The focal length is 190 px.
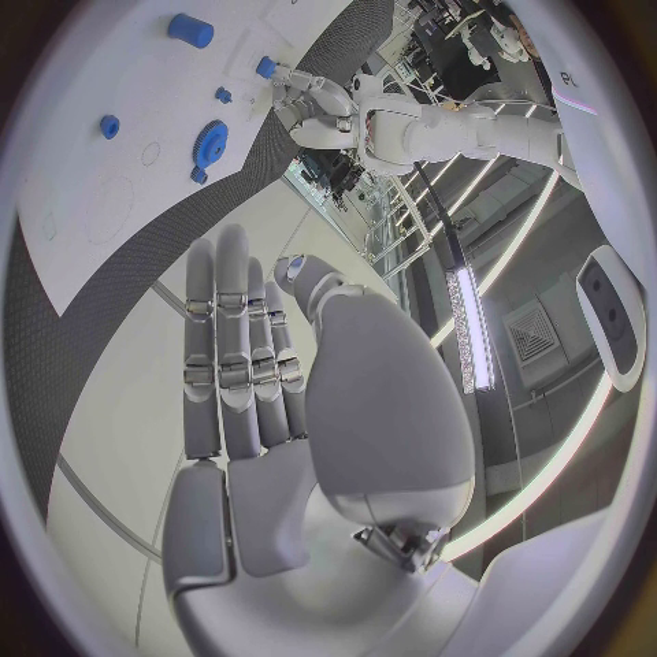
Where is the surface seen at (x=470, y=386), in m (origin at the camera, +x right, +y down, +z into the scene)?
(0.451, 0.144, 0.445)

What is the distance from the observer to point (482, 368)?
0.428 m

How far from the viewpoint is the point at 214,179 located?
271 mm

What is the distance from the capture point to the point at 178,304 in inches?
34.76

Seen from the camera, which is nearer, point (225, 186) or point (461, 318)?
point (225, 186)

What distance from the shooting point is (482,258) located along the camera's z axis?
1633 millimetres

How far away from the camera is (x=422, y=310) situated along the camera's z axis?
2089 mm

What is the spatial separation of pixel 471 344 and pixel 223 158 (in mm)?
739

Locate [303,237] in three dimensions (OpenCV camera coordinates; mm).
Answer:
(-119, -454, 1100)

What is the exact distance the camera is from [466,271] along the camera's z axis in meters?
0.519

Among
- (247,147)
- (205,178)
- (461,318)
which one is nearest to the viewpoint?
(205,178)

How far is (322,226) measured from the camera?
1.139 m

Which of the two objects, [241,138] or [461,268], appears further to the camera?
[461,268]

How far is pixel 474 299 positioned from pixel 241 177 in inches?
29.40

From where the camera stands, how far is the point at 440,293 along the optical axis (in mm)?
1984

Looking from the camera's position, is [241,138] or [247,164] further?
[247,164]

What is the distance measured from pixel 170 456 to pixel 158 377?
18.34 inches

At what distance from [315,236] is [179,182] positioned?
1013 millimetres

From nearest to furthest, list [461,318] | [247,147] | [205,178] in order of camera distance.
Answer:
[205,178] → [247,147] → [461,318]

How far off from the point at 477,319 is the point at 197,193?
0.771 meters

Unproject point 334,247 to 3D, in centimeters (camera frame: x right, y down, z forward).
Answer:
(8.2, -42.7, 117.1)

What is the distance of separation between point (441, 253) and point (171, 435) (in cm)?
320.3

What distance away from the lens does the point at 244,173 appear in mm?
371
